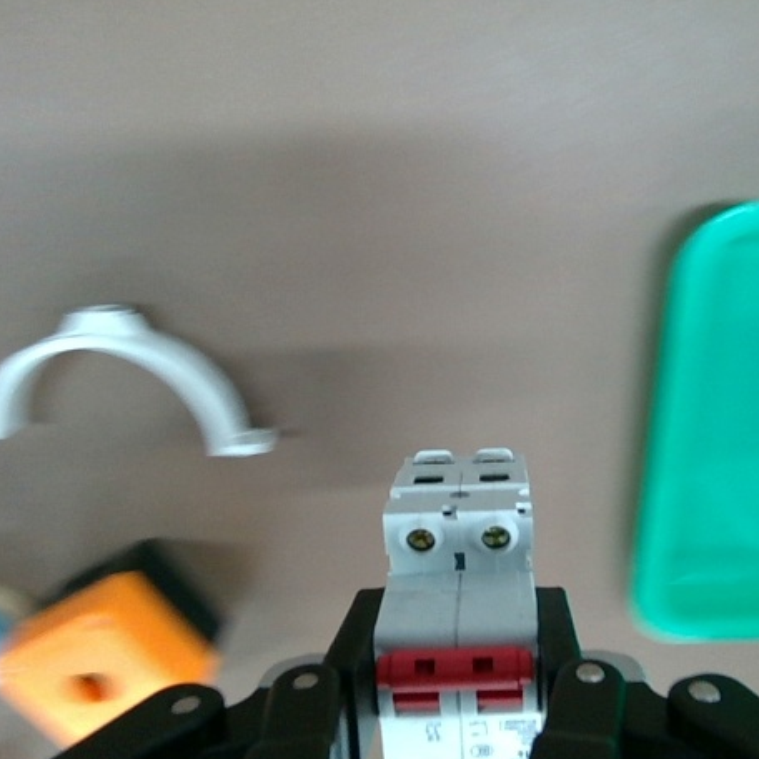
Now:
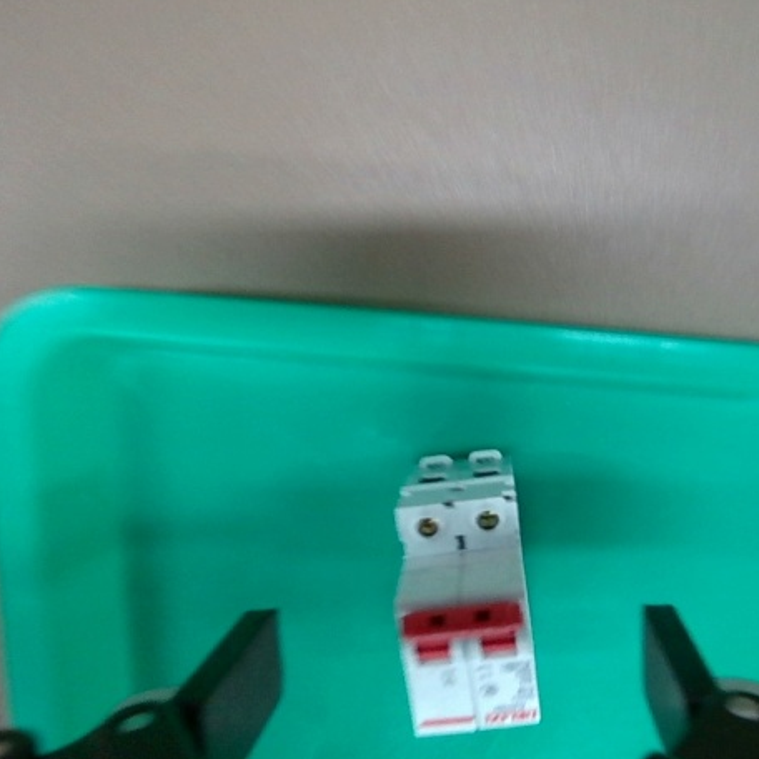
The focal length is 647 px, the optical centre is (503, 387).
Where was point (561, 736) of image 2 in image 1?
out of view
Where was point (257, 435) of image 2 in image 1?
out of view
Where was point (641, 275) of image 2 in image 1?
out of view
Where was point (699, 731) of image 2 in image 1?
on the gripper
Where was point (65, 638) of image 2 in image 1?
[680, 436]
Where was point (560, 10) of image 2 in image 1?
out of view
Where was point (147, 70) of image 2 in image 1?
out of view
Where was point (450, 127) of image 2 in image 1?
out of view
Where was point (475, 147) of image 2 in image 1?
out of view
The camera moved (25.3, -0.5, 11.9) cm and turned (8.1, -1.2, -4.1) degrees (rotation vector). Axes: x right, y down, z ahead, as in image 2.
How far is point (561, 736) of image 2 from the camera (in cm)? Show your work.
Match in image 1: out of view, so can't triangulate
Depth by eye ≈ 25.9 cm
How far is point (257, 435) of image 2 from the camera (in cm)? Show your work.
Match in image 1: out of view, so can't triangulate
Depth by eye ≈ 22.7 cm
